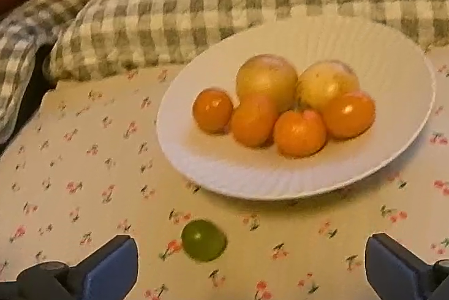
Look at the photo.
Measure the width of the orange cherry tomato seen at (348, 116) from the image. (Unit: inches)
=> 1.5 inches or so.
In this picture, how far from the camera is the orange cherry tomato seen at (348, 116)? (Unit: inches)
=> The depth is 12.3 inches.
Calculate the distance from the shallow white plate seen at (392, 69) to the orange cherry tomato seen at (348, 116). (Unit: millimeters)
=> Looks like 70 millimeters.
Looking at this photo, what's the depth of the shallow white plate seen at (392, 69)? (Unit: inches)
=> I'd say 13.7 inches.
